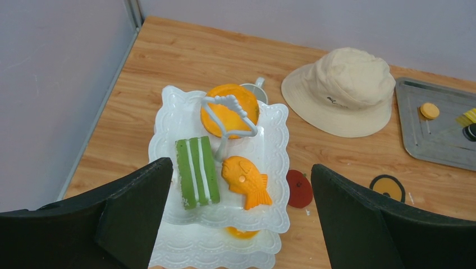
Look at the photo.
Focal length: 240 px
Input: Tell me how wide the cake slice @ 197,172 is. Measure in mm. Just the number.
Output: 33
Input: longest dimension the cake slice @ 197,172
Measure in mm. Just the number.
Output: 64
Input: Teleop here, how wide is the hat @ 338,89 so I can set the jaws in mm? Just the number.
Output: 219
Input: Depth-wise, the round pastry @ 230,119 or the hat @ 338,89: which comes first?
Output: round pastry
